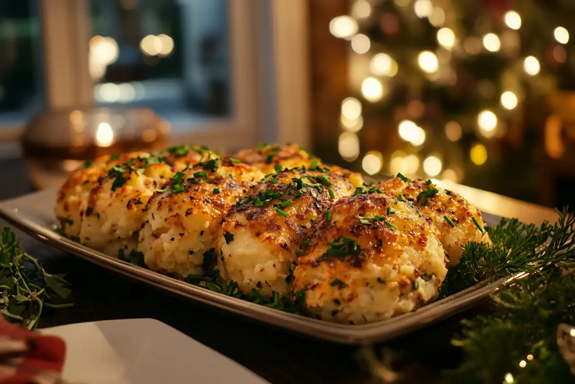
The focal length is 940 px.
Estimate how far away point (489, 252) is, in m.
0.543
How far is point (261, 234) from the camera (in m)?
0.535
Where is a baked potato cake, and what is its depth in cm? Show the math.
Position in the image: (370, 260)
Endpoints: (293, 286), (438, 237)
Apparent size = sqrt((438 - 293)^2 + (286 - 237)^2) = 153 px
Actual size ≈ 8.0 cm
Distance from the camera = focal length * actual size / apparent size = 940 * 8.0 / 153 = 49.2 cm
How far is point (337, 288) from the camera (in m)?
0.479
